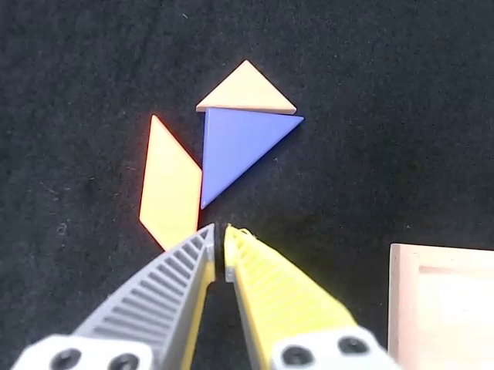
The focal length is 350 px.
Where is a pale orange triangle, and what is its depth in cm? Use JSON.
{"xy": [247, 88], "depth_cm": 16.9}
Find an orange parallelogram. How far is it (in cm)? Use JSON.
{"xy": [171, 186], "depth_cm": 15.8}
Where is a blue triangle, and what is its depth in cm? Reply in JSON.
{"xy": [235, 150], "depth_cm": 16.4}
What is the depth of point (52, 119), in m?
0.160
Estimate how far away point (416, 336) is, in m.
0.168
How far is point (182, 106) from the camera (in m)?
0.170
